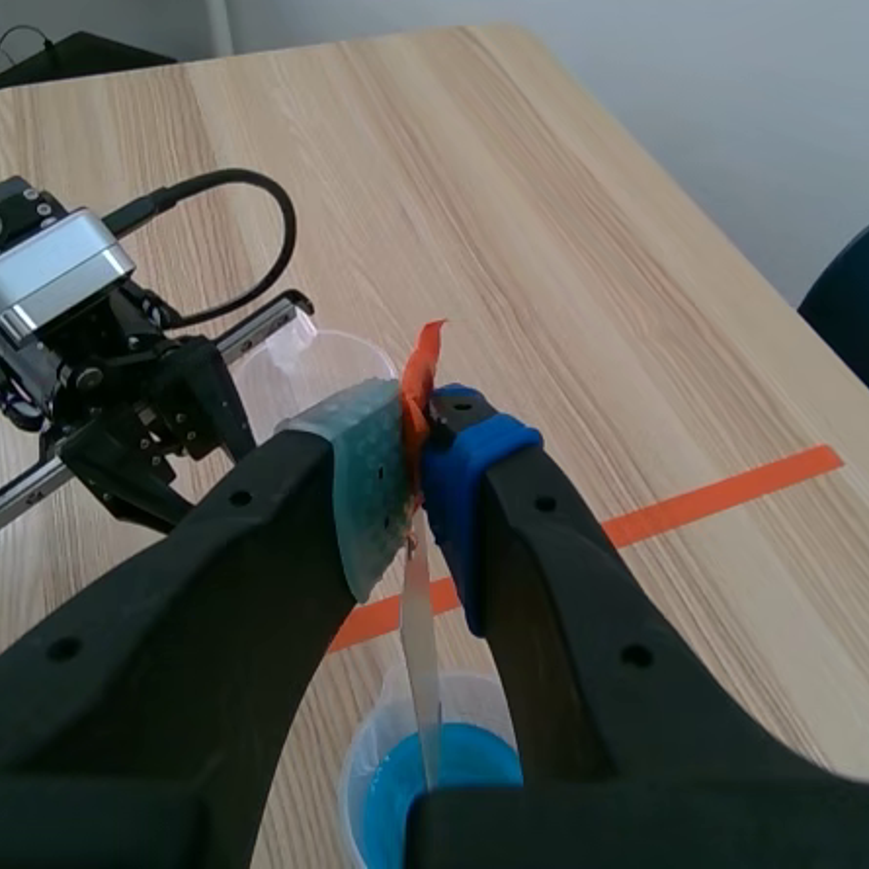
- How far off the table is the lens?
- 418 mm
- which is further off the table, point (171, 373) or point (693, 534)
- Point (171, 373)
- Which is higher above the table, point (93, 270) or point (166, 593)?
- Point (166, 593)
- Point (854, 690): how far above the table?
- 0 mm
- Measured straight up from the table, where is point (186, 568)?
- 348 mm
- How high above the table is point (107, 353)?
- 172 mm
